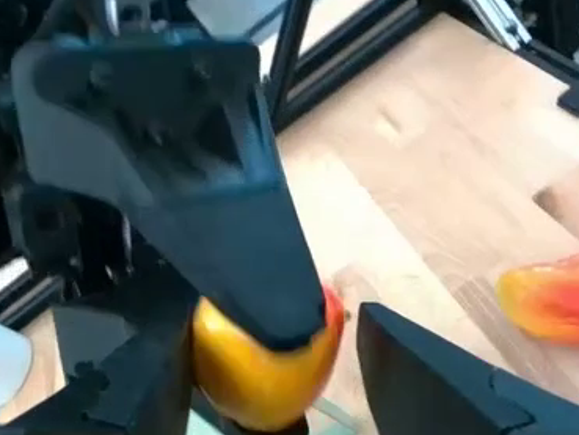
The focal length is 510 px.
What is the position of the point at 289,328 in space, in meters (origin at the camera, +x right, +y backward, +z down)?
(0.000, -0.081, 0.018)

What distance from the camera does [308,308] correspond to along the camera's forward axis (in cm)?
8.4

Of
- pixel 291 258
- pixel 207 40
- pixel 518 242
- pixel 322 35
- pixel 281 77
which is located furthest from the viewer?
pixel 322 35

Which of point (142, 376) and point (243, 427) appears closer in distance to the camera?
point (142, 376)

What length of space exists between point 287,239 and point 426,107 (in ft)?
1.523

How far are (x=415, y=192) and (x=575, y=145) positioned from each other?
0.415 ft

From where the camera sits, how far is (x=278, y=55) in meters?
0.542

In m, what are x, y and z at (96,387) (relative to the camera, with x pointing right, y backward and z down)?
(-0.026, -0.066, 0.023)

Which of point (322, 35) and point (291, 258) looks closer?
point (291, 258)

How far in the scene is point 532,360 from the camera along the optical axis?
0.362 m

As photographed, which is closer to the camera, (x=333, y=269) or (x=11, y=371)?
(x=333, y=269)

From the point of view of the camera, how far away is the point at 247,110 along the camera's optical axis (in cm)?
12.1

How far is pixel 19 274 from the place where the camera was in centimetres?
66.7

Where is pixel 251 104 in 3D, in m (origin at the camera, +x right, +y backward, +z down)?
(-0.009, -0.123, -0.027)

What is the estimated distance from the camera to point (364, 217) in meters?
0.487

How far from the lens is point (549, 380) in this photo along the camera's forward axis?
1.149ft

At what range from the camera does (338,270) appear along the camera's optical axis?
0.468 m

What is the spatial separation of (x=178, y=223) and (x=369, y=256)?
0.381 m

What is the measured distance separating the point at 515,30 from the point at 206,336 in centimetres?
52.0

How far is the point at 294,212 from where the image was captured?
98 mm

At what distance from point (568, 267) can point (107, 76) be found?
1.047 ft

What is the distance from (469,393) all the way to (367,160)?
1.513 feet

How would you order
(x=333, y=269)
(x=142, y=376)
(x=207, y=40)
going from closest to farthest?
(x=142, y=376), (x=207, y=40), (x=333, y=269)
